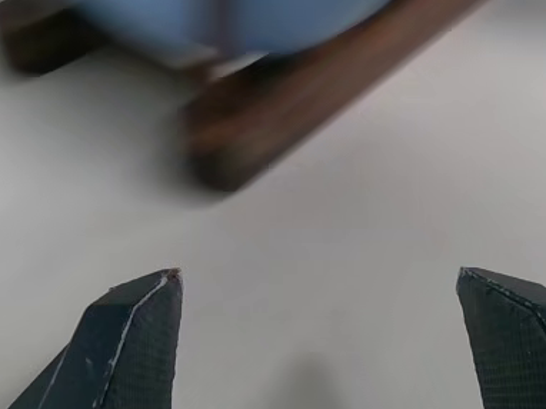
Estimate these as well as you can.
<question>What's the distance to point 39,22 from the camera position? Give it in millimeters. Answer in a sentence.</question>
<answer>From where the picture was taken, point 39,22 is about 190 mm away.</answer>
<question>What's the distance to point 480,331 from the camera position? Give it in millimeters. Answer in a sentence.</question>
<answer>From where the picture was taken, point 480,331 is about 94 mm away.</answer>
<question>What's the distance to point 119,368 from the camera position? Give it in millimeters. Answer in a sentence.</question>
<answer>From where the picture was taken, point 119,368 is about 68 mm away.</answer>
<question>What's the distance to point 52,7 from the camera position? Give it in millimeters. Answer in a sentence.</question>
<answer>From where the picture was taken, point 52,7 is about 195 mm away.</answer>
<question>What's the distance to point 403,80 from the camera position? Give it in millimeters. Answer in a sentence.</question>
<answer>From where the picture was taken, point 403,80 is about 219 mm away.</answer>
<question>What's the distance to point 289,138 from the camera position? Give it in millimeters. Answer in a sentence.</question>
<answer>From where the picture was taken, point 289,138 is about 173 mm away.</answer>
